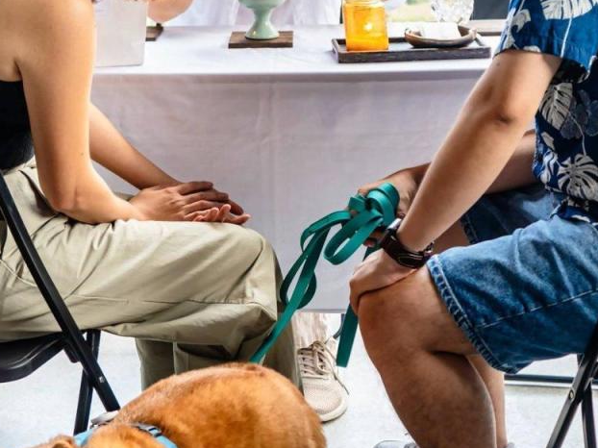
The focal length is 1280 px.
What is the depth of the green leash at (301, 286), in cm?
216.2
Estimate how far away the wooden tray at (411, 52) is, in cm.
251.6
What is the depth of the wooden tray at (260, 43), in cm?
267.8
